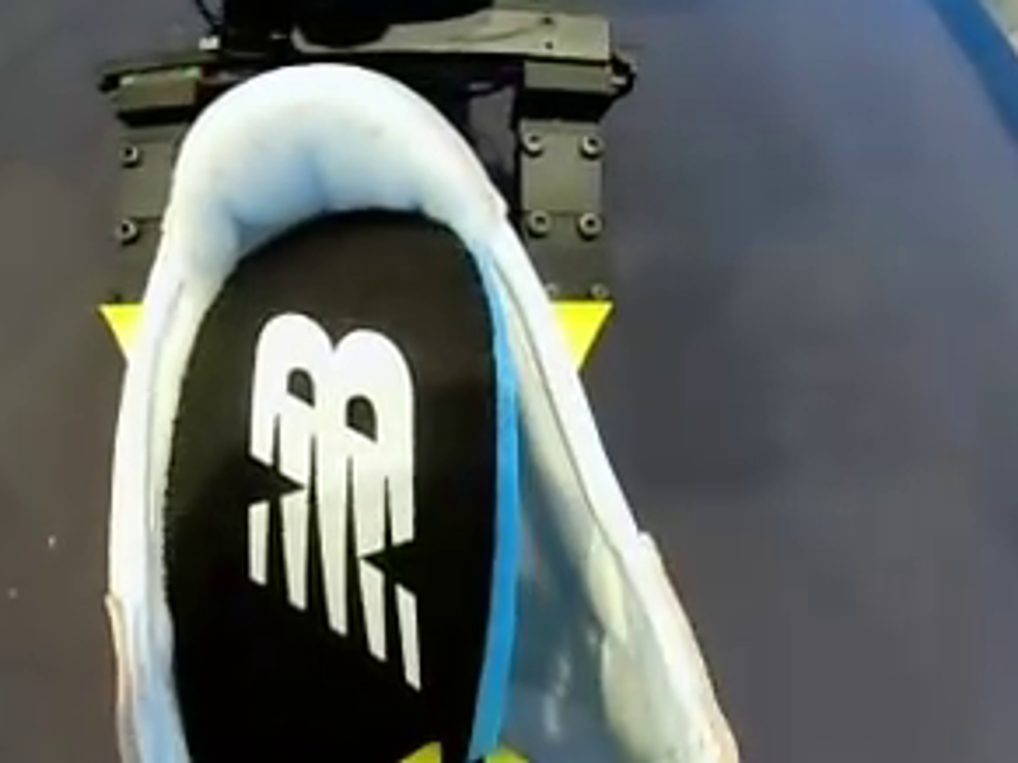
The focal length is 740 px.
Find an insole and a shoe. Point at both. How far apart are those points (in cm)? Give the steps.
Insole: at (344, 439), depth ≈ 10.6 cm
Shoe: at (383, 554), depth ≈ 10.4 cm
Gap in the image plane ≈ 1.7 cm
Depth gap = 10.6 - 10.4 = 0.2 cm
Distance = sqrt(gap in the image plane^2 + depth gap^2) = sqrt(1.7^2 + 0.2^2) = 1.7 cm
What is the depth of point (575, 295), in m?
0.16
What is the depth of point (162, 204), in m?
0.16
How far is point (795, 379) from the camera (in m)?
0.23
